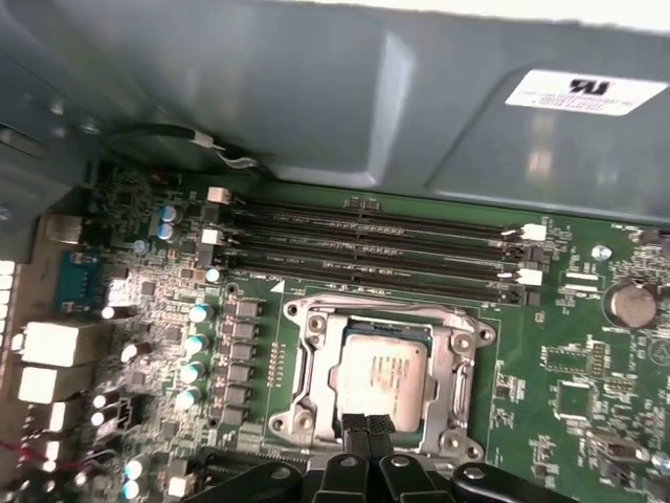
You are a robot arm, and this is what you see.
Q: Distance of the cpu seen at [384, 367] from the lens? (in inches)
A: 7.6 in
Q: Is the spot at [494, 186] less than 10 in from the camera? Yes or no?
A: Yes
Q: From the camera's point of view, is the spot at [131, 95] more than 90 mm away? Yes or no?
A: Yes
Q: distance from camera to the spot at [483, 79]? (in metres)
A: 0.097 m
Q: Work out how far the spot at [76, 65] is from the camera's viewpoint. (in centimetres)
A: 12.1 cm
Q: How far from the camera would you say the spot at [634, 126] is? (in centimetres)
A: 10.9 cm
